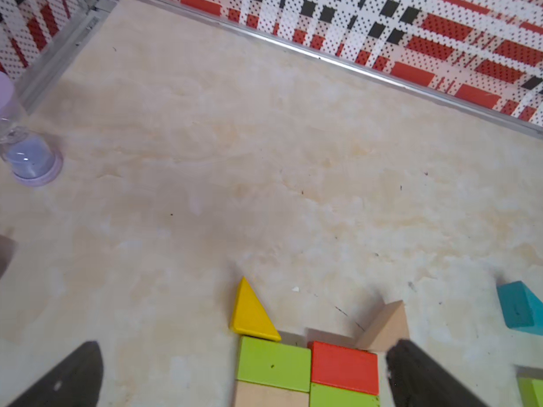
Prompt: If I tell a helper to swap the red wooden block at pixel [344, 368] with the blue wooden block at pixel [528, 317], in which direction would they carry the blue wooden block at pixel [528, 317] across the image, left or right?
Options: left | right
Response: left

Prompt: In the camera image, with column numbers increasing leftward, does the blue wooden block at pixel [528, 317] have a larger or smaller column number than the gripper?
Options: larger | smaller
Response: smaller

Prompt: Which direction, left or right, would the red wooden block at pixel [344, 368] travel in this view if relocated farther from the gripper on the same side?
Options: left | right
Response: right

